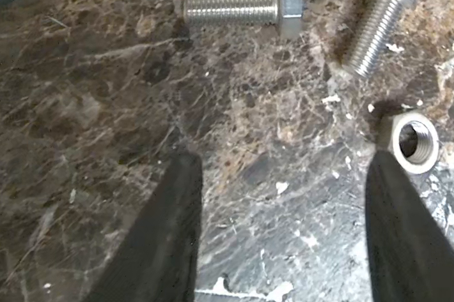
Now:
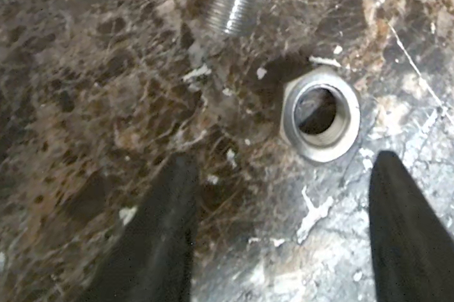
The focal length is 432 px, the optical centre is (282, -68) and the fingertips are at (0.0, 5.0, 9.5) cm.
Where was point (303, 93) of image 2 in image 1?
[403, 125]
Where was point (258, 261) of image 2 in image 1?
[360, 239]
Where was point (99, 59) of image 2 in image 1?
[272, 76]
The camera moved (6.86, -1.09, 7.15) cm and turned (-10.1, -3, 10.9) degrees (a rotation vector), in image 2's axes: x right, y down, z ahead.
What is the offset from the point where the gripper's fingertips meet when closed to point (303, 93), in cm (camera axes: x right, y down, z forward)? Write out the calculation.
In image 1: (403, 125)
Lens distortion: small
Corrected for the turn = (403, 125) rotated by (10.1, 3, -10.9) degrees = (446, 16)
Shift in x = 446 - 303 = 143 px
Pixels from centre = 446 - 282 = 164 px
Depth = (focal length * move right - pixels from centre * move ahead) / shift = (432 * 6.86 - 164 * 7.15) / 143 = (2963.52 - 1172.6) / 143 = 1790.92 / 143 = 12.5 cm
Right of the camera: about 0.6 cm
Down from the camera: about 4.4 cm
Offset = (right, down, depth) - fingertips = (0.6, 4.4, 12.5) - (0.0, 5.0, 9.5) = (0.6, -0.6, 3.0) cm
Would the fingertips close on that exact spot? no
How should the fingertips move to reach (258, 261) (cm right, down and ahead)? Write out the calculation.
In image 1: (360, 239)
Lens distortion: small
Corrected for the turn = (360, 239) rotated by (10.1, 3, -10.9) degrees = (420, 120)
Shift in x = 420 - 258 = 162 px
Pixels from centre = 420 - 282 = 138 px
Depth = (focal length * move right - pixels from centre * move ahead) / shift = (432 * 6.86 - 138 * 7.15) / 162 = (2963.52 - 986.7) / 162 = 1976.82 / 162 = 12.2 cm
Right of the camera: about -0.7 cm
Down from the camera: about 8.7 cm
Offset = (right, down, depth) - fingertips = (-0.7, 8.7, 12.2) - (0.0, 5.0, 9.5) = (-0.7, 3.7, 2.7) cm
Would the fingertips close on that exact spot? no
